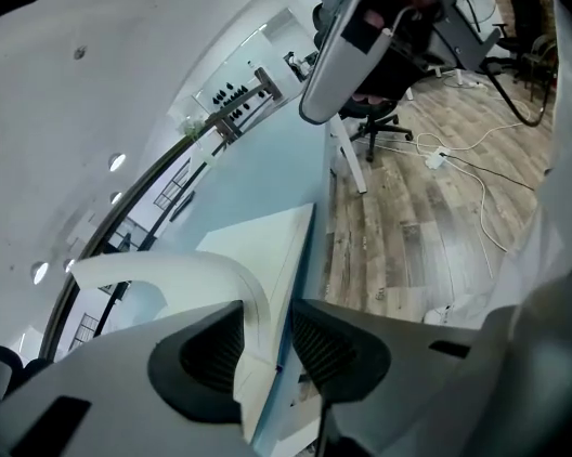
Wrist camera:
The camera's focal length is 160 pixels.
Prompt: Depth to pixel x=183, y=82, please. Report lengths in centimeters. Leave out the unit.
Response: 221.7

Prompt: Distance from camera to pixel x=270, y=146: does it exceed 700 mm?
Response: no

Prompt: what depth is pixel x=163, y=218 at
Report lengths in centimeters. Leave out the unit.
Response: 78.6

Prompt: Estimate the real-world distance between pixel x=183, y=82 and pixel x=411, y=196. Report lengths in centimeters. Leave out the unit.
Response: 412.8

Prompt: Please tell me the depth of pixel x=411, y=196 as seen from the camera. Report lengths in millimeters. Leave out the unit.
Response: 854

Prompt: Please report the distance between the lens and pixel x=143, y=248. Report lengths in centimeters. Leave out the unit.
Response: 67.4

